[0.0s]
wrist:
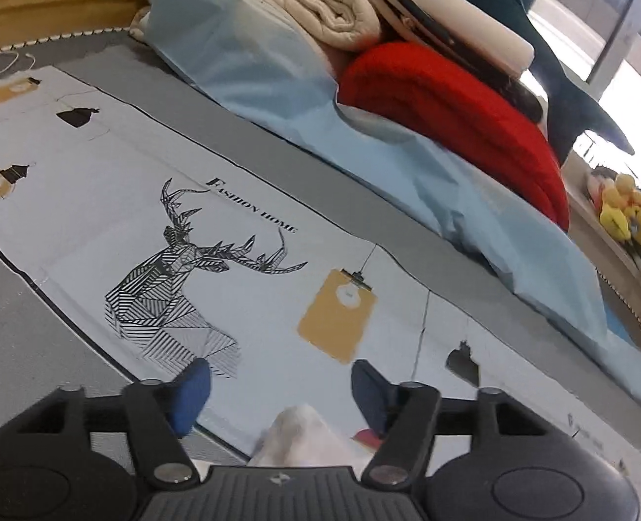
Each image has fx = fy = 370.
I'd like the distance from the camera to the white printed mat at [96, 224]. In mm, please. 307 mm
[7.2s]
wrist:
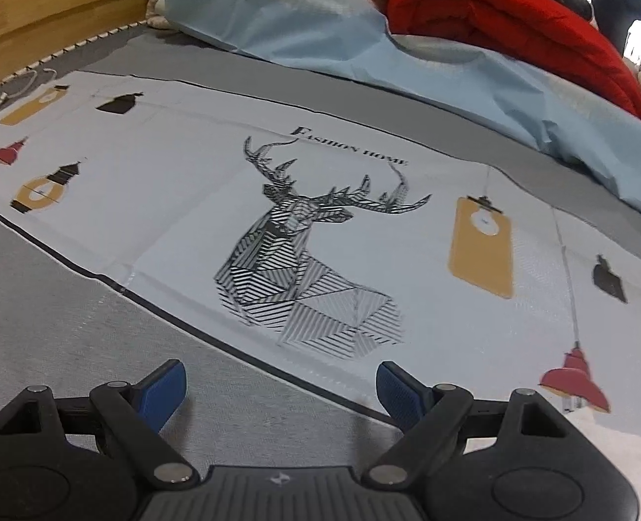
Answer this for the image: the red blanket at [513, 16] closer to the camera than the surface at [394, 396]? No
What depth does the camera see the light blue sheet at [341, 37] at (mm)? 544 mm
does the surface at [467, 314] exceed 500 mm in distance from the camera No
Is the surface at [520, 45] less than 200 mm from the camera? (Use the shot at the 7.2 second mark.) No
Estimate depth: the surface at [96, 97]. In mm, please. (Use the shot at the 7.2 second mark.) 412 mm
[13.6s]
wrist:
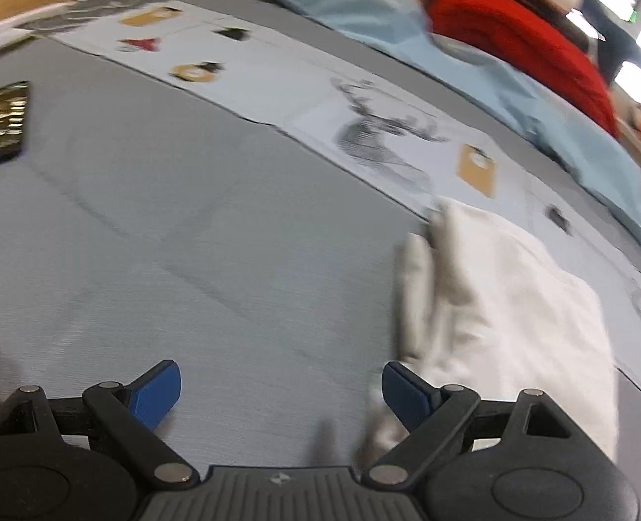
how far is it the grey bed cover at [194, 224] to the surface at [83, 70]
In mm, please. 323 mm
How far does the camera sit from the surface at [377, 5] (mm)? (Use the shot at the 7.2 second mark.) 578 mm
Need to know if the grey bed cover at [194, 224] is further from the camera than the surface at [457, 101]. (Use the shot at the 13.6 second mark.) No
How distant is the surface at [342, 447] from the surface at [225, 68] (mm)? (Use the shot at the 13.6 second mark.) 470 mm
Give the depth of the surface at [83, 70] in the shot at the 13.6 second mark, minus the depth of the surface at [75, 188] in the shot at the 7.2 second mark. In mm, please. 88 mm
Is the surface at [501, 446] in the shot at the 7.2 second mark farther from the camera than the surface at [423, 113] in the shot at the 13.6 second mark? No
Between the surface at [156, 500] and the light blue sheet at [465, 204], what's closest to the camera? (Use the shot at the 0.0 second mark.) The surface at [156, 500]
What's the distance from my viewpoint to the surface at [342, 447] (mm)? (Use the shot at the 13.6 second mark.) 205 mm
